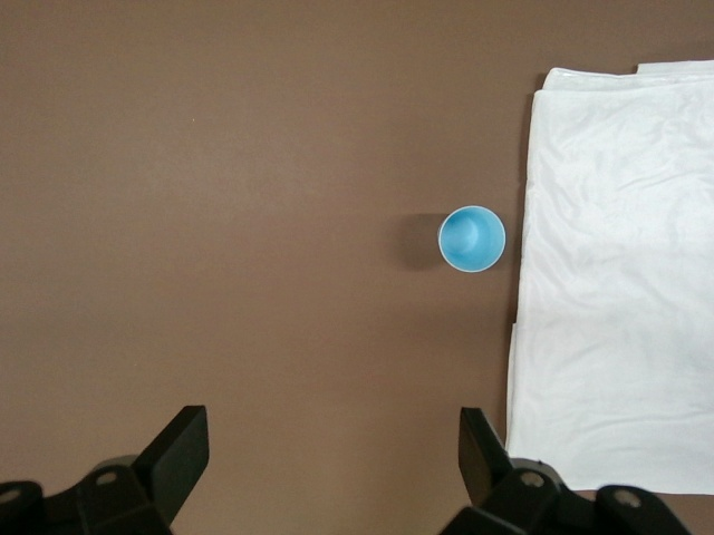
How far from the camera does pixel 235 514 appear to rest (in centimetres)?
65.3

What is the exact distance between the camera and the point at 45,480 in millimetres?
656

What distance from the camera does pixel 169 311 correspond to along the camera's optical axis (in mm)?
611

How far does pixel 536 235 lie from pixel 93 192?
23.75 inches

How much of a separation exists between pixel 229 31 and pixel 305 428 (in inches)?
21.72

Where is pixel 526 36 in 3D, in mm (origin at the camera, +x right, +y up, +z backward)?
(210, 300, -544)

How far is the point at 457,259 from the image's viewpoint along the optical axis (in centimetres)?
56.6

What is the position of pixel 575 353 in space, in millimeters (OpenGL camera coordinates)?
(293, -112, -588)

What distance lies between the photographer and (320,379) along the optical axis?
2.025 ft

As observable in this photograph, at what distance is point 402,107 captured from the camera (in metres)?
0.561

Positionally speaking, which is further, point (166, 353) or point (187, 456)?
point (166, 353)

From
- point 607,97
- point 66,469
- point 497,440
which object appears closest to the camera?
point 497,440

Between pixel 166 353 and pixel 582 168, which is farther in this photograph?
pixel 166 353

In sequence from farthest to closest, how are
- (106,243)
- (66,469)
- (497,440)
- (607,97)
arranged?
(66,469)
(106,243)
(607,97)
(497,440)

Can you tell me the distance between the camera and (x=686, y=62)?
53.7 cm

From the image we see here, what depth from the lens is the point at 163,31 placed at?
21.96 inches

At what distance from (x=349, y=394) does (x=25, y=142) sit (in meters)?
0.565

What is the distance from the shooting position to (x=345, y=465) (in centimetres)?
63.5

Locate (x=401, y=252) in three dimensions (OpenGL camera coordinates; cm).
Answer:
(5.5, 2.7, -58.8)

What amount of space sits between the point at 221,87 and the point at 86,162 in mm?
213

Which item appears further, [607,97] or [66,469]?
[66,469]

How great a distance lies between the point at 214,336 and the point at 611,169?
58.1 cm

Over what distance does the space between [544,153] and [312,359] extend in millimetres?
417
